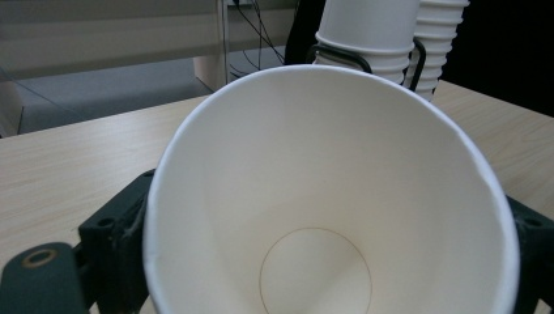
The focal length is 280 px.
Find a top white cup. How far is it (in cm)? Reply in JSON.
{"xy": [367, 25], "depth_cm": 22.3}
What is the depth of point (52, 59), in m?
1.37
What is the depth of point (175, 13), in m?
1.50
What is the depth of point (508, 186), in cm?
30.5
